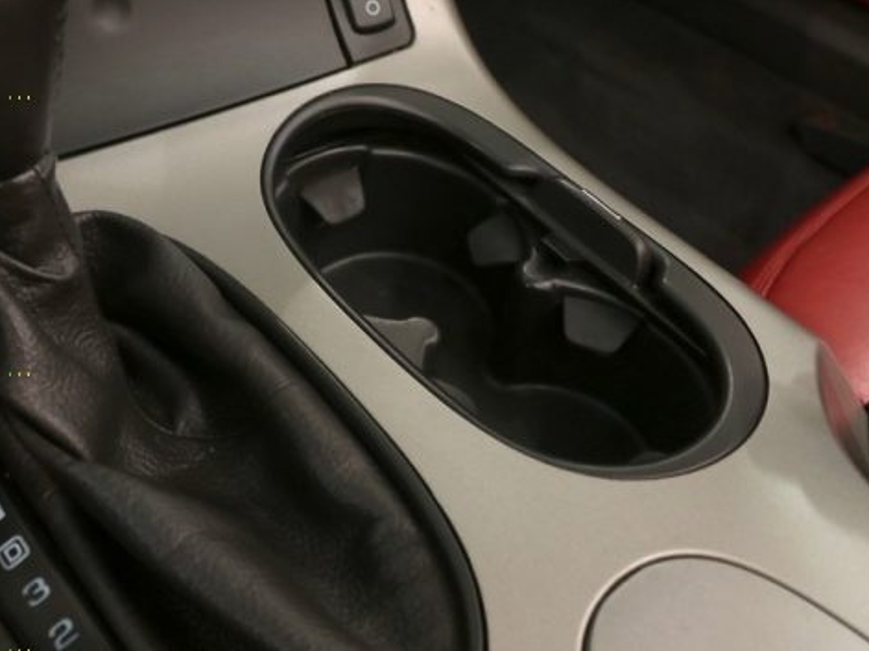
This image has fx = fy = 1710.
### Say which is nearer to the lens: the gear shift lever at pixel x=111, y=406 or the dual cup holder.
The gear shift lever.

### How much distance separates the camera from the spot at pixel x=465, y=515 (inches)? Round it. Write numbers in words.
Seventeen inches.

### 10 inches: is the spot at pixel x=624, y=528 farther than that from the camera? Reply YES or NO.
YES.

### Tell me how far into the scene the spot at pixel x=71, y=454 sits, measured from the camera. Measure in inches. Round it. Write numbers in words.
Sixteen inches.

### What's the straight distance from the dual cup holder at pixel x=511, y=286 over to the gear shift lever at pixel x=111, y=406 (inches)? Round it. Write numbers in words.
Six inches.

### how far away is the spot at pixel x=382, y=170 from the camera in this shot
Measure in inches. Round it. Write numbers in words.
Twenty-two inches.

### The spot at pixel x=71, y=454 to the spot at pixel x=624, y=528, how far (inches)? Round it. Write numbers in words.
Five inches.

